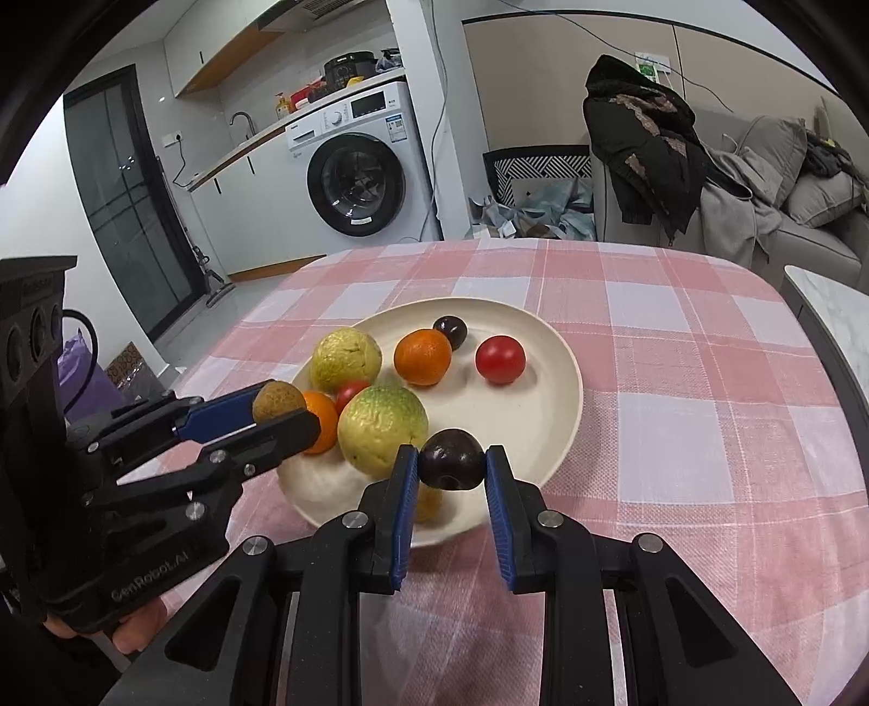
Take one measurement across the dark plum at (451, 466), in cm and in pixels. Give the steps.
Physical span ≈ 2.3 cm
Edge pixels: (451, 428), (451, 491)
Span in pixels = 491 - 428 = 63 px
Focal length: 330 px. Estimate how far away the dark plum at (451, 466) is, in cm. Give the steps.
Distance = focal length · physical span / span in pixels = 330 · 2.3 / 63 = 12.0 cm
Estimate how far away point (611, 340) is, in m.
0.228
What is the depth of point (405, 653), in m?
0.108
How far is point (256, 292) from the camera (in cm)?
194.8
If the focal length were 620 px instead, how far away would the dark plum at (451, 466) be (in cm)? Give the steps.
Distance = focal length · physical span / span in pixels = 620 · 2.3 / 63 = 22.6 cm
